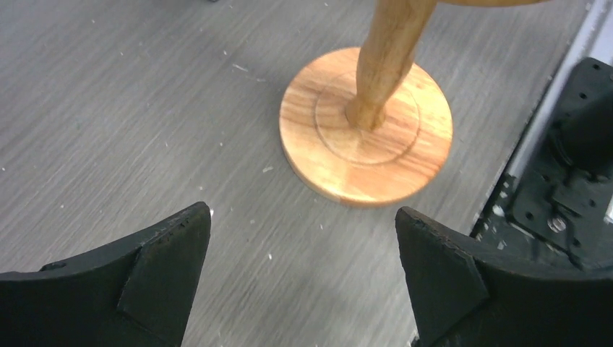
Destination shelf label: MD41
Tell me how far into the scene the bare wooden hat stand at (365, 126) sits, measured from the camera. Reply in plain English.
I'd estimate 26.8 centimetres.

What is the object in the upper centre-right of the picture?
A wooden stand with a round base

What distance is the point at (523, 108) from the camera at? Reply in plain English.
The point at (523, 108) sits about 30.9 centimetres away.

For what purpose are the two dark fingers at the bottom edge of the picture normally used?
They are normally used for grasping and holding objects.

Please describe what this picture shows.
A light wooden stand with a round base and an upright post rests on a grey surface, with two dark gripper fingers at the lower edge and a black object at the right.

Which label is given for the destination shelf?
MD41

